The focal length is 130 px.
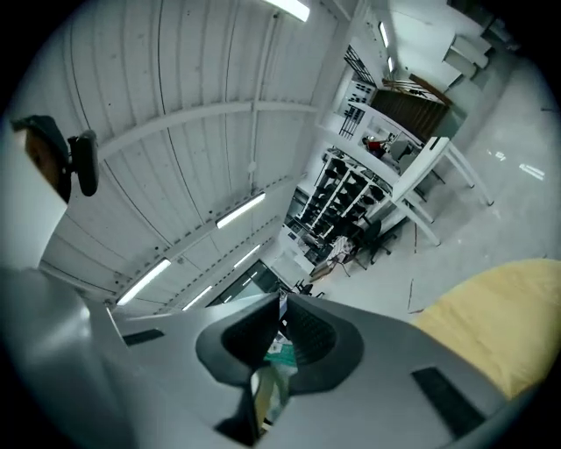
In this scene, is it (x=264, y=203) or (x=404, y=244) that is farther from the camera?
(x=264, y=203)

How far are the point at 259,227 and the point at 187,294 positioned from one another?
3056 millimetres

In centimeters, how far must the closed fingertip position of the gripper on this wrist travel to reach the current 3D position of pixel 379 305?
185.6

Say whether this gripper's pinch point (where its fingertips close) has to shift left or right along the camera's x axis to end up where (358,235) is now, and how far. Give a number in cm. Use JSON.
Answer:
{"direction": "right", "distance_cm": 126.4}

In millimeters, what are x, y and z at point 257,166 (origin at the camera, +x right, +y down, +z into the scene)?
(-511, -1228, 2443)

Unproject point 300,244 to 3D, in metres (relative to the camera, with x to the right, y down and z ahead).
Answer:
(0.564, 0.528, 4.323)

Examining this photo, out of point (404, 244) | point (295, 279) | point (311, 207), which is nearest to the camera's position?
point (404, 244)

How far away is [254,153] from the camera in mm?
2135

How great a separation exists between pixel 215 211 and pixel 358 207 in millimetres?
2788

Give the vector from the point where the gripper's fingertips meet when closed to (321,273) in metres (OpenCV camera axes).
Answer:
(1.269, 1.435, 4.065)

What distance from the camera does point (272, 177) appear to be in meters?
3.13

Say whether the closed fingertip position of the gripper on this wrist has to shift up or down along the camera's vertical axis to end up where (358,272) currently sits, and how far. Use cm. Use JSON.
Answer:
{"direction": "down", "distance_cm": 83.1}

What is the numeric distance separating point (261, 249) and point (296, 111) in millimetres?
3890

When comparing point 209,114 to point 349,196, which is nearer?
point 209,114

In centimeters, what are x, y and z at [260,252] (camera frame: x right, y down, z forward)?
(-76.5, 81.5, 443.9)

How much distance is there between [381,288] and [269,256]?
3.33 m

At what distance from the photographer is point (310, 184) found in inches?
189.50

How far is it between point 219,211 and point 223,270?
223.4cm

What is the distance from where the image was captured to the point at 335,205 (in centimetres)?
267.2

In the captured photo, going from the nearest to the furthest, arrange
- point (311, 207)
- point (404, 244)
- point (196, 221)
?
point (404, 244), point (196, 221), point (311, 207)

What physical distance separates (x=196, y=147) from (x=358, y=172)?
2.45 meters

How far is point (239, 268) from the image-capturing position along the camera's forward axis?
13.515 feet

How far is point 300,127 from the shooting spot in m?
2.51

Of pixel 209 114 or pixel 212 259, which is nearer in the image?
pixel 209 114

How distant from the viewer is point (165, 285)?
2369 mm

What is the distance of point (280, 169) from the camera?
315.0 cm

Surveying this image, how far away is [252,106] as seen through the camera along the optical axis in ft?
4.18
